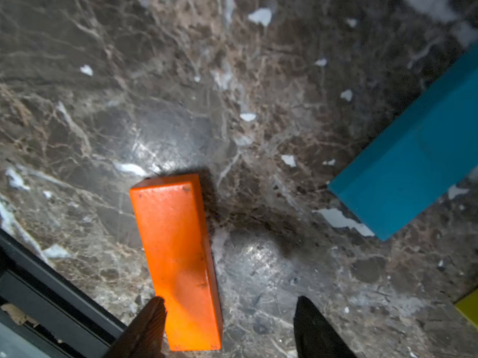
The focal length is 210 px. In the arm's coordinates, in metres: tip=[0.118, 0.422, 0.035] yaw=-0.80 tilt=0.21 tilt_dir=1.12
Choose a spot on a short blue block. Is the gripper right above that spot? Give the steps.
Short blue block: pixel (474, 109)
Going straight down, the gripper lands at: (231, 271)
Error right in the picture ≈ 0.085 m
Error up in the picture ≈ 0.078 m
Picture right, in the arm's axes = (cos(yaw), sin(yaw)) = (cos(-0.80), sin(-0.80)) = (0.697, -0.717)
Picture up, in the arm's axes = (-sin(yaw), cos(yaw)) = (0.717, 0.697)
Move = error right × picture right + error up × picture up = 0.085 × (0.697, -0.717) + 0.078 × (0.717, 0.697) = (0.115, -0.007) m
New position = tip + move = (0.118, 0.422) + (0.115, -0.007) = (0.233, 0.415) m
Length of the move = √(0.115² + (-0.007)²) = 0.115 m
Lined up (within 0.02 m)? 0.115 ≥ 0.02, so no
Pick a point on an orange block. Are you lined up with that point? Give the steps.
Orange block: pixel (167, 199)
Going straight down, the gripper lands at: (231, 271)
Error right in the picture ≈ -0.027 m
Error up in the picture ≈ 0.043 m
Picture right, in the arm's axes = (cos(yaw), sin(yaw)) = (cos(-0.80), sin(-0.80)) = (0.697, -0.717)
Picture up, in the arm's axes = (-sin(yaw), cos(yaw)) = (0.717, 0.697)
Move = error right × picture right + error up × picture up = -0.027 × (0.697, -0.717) + 0.043 × (0.717, 0.697) = (0.012, 0.049) m
New position = tip + move = (0.118, 0.422) + (0.012, 0.049) = (0.130, 0.471) m
Length of the move = √(0.012² + 0.049²) = 0.050 m
Lined up (within 0.02 m)? 0.050 ≥ 0.02, so no
